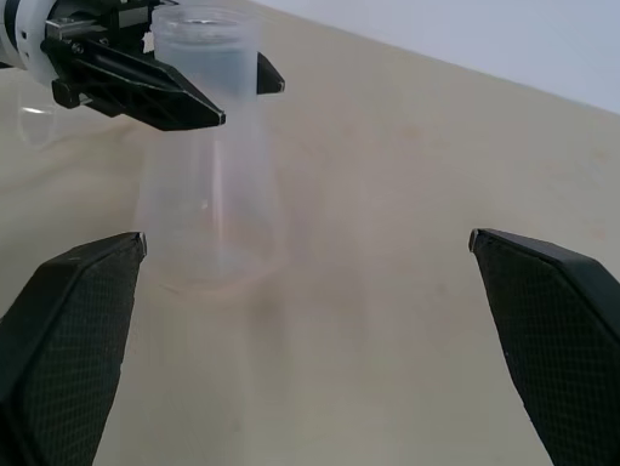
depth reading for the spot at pixel (252, 43) (centimeters) = 21.4
depth at the spot at pixel (491, 255) (centimeters) = 9.7
farther one between the spot at pixel (541, 301) and the spot at pixel (107, 60) = spot at pixel (107, 60)
3D distance between the spot at pixel (107, 60) and the spot at pixel (574, 385) (centimeters) = 20.2
viewer distance to the spot at pixel (109, 328) (centimeters) = 8.0
distance the spot at pixel (491, 255) to the spot at pixel (541, 301) (centimeters) = 2.0
camera depth of the spot at pixel (574, 385) (centimeters) = 7.1
